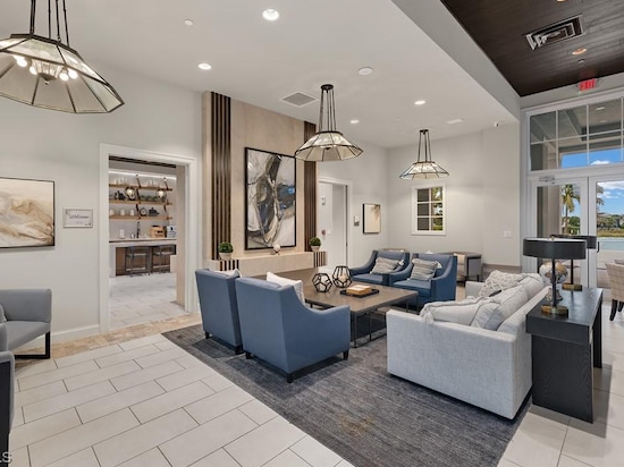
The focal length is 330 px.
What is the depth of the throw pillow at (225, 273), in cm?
355.9
